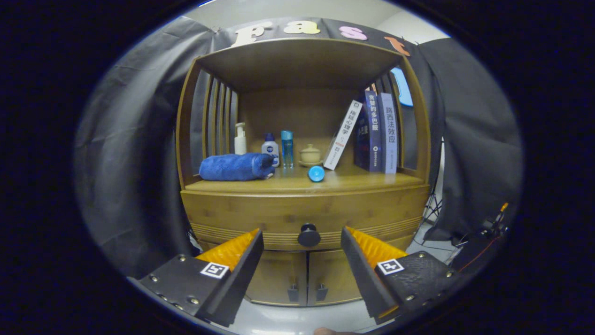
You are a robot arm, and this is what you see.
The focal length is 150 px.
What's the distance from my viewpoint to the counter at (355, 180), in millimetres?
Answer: Approximately 310 millimetres.
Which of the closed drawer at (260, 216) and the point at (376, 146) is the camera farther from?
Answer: The point at (376, 146).
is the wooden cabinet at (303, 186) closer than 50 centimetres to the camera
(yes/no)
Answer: Yes.
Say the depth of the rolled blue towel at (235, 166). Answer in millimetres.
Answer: Approximately 316 millimetres.
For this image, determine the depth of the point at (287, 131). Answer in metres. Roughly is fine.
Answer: Approximately 0.51 metres.
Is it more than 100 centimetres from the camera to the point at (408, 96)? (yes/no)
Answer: No.
